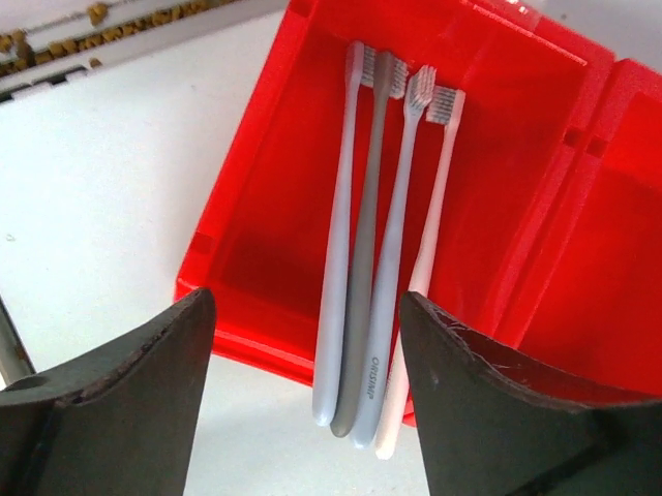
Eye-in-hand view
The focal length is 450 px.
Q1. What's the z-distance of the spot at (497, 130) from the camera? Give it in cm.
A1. 22.0 cm

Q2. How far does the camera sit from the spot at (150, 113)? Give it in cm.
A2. 21.9 cm

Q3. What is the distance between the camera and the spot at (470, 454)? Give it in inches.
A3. 3.3 in

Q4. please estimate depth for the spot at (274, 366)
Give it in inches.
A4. 8.0 in

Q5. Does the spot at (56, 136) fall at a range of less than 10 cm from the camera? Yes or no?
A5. no

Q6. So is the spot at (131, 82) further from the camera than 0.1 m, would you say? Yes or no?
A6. yes

